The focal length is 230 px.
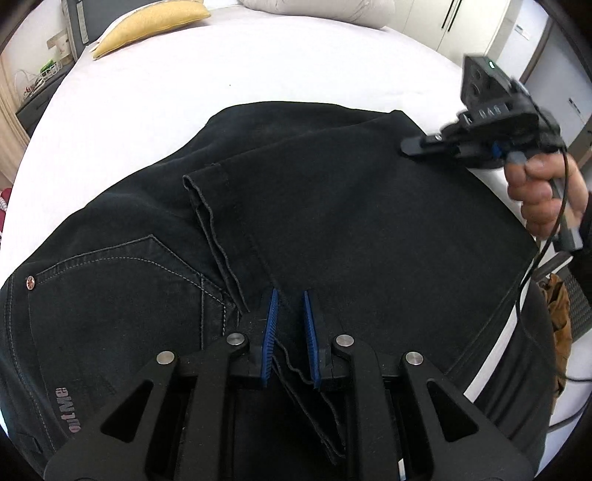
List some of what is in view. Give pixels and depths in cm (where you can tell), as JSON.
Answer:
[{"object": "chair", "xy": [580, 303]}, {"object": "pale pillow", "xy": [315, 7]}, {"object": "back pocket", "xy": [110, 281]}, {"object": "yellow pillow", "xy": [147, 26]}, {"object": "white bed", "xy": [184, 92], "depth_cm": 27.1}]

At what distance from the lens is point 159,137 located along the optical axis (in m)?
0.22

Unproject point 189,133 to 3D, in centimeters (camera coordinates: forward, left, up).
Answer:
(22.1, 11.7, 12.3)

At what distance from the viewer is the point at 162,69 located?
32.5 centimetres

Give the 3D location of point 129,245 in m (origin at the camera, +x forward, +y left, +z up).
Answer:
(0.163, 0.142, -0.003)

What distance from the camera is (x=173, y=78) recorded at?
0.30m

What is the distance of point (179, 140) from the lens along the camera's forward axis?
8.45 inches

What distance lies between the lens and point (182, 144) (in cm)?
21.2

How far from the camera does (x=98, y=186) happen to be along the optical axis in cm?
18.0

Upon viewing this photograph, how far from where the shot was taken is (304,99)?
0.920 ft

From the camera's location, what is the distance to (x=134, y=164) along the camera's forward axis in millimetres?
195

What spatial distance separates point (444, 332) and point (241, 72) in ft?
1.50

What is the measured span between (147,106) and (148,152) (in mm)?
128
